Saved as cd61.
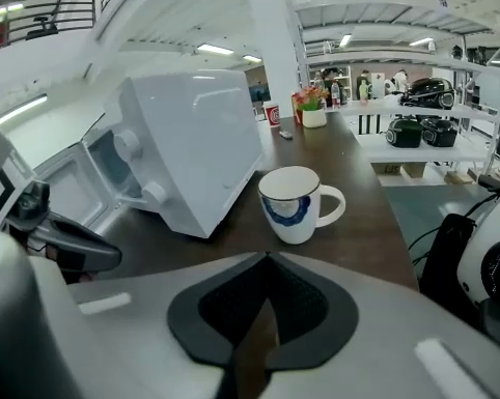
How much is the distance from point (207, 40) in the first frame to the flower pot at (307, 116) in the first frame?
3.771 m.
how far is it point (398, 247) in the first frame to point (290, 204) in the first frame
0.163 m.
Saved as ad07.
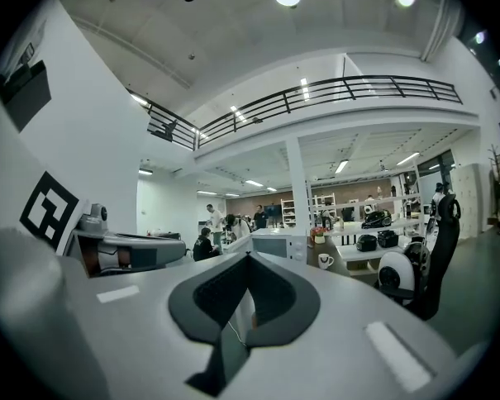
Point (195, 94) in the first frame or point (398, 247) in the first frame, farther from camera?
Point (195, 94) in the first frame.
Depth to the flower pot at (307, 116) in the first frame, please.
0.606 m.
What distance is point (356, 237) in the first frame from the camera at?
0.189 m.
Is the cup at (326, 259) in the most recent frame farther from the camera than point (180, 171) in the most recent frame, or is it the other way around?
Point (180, 171) in the most recent frame.
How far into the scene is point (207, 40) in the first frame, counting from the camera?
2.403 m.
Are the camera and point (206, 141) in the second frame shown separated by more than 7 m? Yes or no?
No.
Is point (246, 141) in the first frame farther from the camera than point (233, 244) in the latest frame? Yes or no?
No.
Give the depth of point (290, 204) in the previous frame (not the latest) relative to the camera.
0.158 m.
